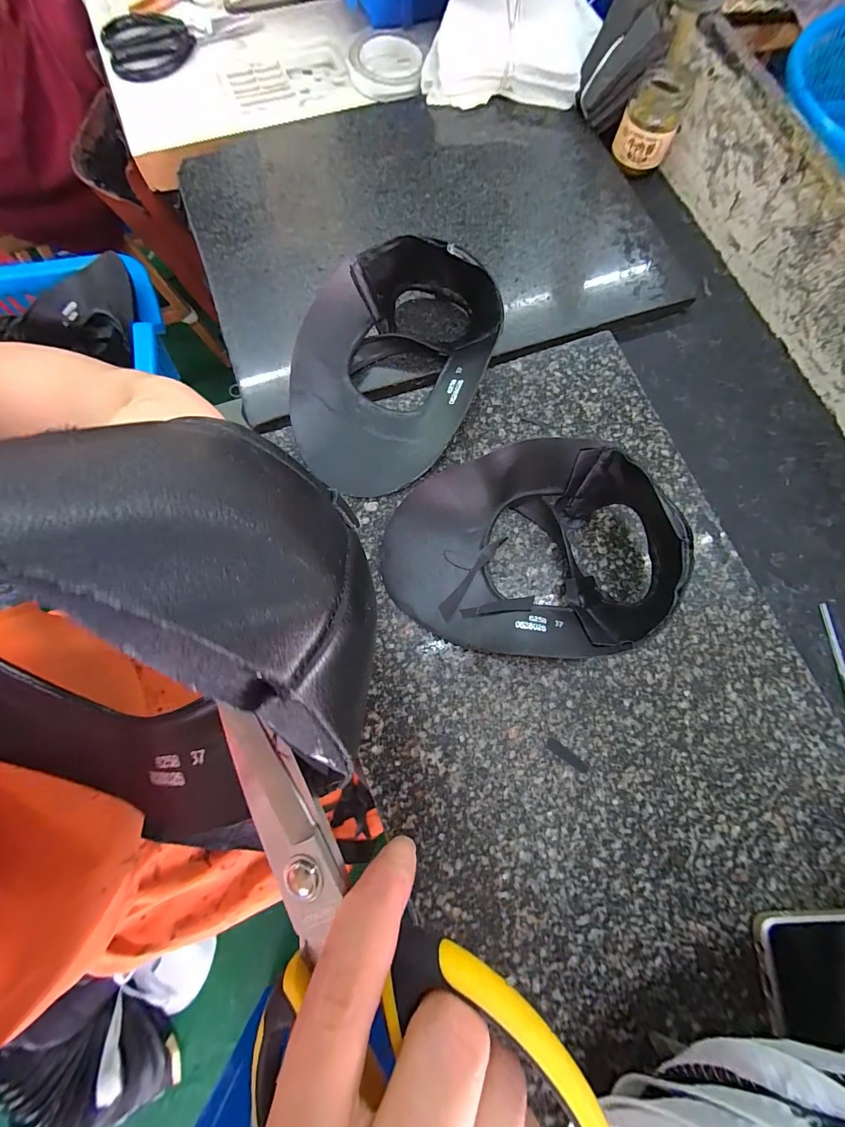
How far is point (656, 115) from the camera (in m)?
0.41
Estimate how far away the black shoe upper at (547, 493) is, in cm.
29.5
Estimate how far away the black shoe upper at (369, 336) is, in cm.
34.1
